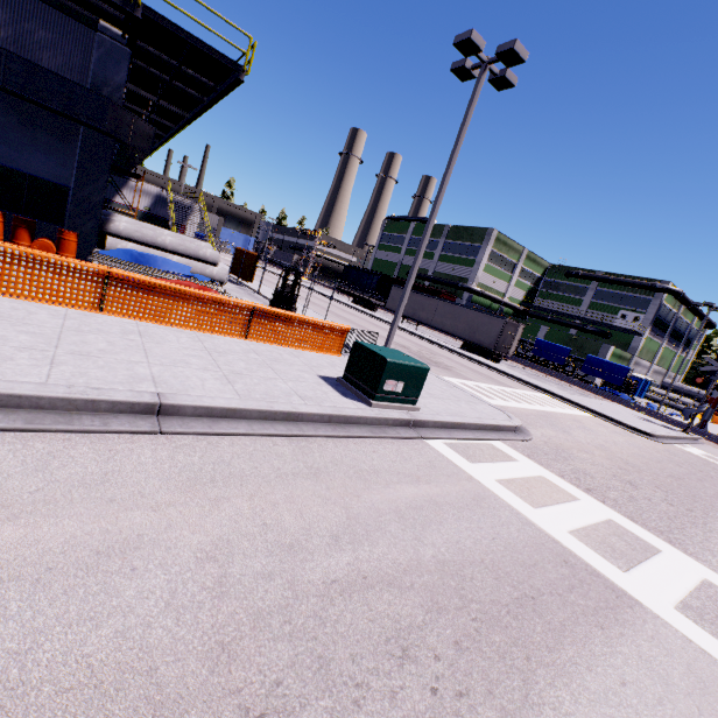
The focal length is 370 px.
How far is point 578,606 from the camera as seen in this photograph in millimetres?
4271

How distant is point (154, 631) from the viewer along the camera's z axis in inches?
99.2

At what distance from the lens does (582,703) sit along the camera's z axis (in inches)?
122

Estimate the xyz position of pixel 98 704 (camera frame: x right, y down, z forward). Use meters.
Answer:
(-1.45, 1.92, 2.06)

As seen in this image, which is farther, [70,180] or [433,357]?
[433,357]

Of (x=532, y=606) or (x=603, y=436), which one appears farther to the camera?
(x=603, y=436)

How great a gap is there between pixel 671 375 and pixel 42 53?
262 ft

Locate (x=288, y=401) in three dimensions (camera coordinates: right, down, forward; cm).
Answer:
(-127, 77, 671)

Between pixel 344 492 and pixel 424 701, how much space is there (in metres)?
2.46

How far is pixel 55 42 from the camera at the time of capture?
38.8ft

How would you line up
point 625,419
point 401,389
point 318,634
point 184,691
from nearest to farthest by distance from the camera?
1. point 184,691
2. point 318,634
3. point 401,389
4. point 625,419

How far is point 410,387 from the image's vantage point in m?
8.52

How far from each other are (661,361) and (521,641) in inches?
2708

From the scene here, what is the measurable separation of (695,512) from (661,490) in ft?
3.18

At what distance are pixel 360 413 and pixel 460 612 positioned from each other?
4.07 m

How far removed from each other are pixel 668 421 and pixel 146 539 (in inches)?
1398

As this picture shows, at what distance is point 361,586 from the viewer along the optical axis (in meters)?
3.50

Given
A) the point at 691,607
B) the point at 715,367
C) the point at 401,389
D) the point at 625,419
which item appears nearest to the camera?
the point at 691,607

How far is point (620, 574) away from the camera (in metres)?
5.27

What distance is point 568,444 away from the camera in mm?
11773

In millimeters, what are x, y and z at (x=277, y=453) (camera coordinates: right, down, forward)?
(-1165, 1363, 5341)

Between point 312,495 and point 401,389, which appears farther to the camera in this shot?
point 401,389

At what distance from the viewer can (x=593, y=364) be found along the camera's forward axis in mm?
38121
